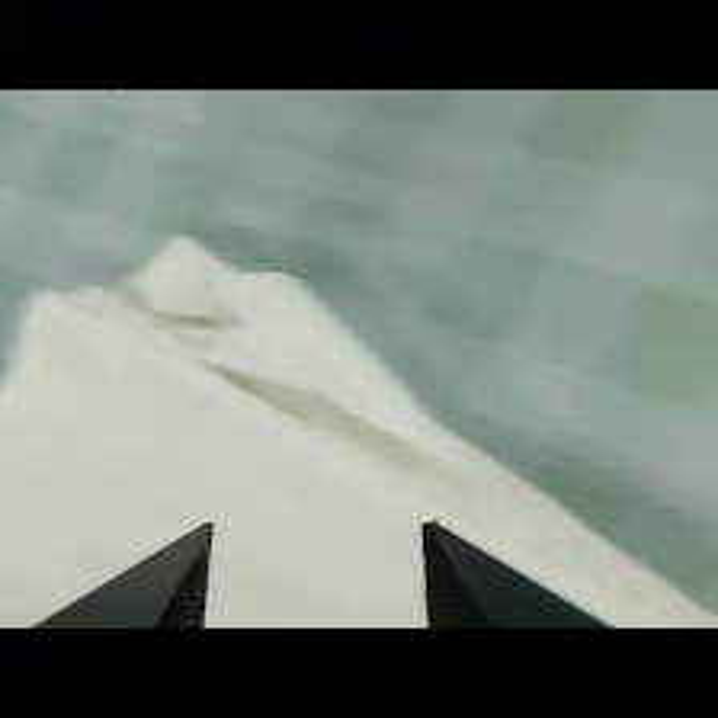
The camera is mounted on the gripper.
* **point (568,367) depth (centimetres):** 27.9
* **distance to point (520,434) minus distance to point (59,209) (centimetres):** -8.5
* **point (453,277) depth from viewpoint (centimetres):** 29.8
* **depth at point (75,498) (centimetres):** 34.1
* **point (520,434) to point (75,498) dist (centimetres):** 20.1
